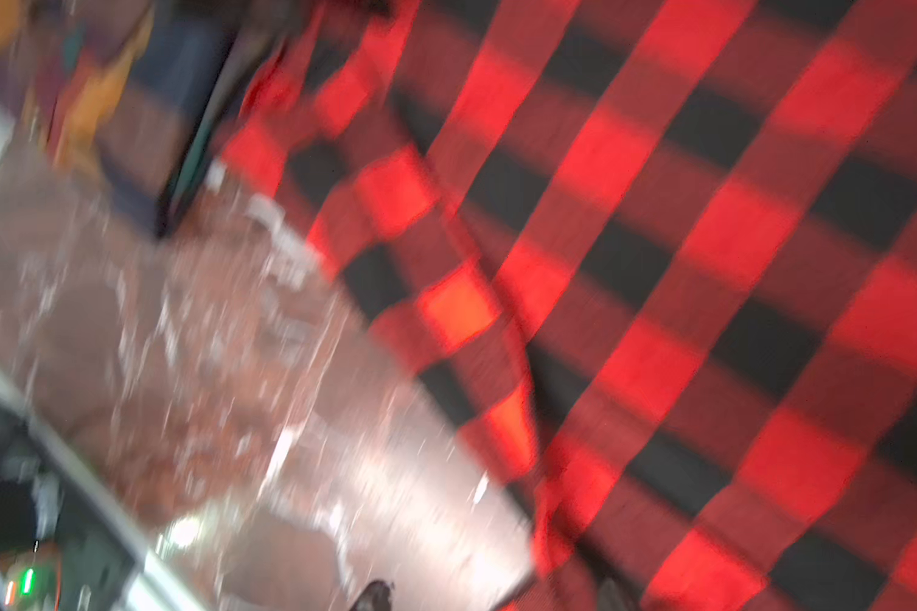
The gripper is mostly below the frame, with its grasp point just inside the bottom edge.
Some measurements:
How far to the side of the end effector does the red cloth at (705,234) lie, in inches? Right by 4.5 in.
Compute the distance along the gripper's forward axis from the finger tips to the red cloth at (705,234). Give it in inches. 6.1 in.
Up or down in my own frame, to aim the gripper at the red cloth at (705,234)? Up.
